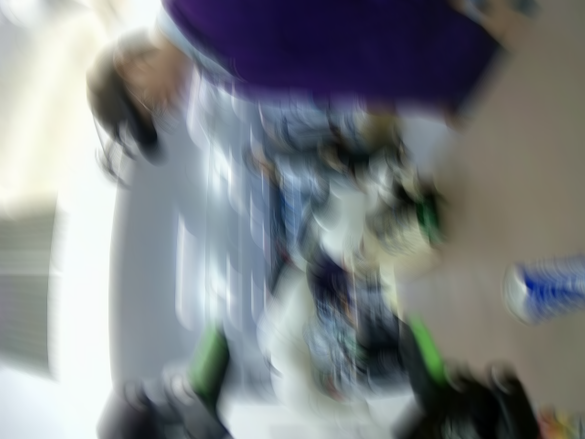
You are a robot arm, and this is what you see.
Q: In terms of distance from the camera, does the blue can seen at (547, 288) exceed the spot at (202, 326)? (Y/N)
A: N
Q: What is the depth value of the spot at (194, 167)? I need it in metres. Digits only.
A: 3.28
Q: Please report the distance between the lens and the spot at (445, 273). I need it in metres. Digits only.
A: 0.80
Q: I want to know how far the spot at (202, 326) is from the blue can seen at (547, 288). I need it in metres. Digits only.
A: 3.24
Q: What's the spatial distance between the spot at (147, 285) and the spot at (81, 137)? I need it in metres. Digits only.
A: 1.32
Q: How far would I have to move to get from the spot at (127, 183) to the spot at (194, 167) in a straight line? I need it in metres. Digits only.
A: 1.17
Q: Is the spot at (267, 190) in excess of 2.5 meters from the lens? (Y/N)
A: Y
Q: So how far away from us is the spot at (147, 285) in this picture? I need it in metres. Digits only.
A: 2.32
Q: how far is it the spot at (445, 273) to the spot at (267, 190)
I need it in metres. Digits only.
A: 4.66
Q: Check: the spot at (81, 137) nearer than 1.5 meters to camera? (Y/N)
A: N
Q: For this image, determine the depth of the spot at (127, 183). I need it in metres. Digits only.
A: 2.16
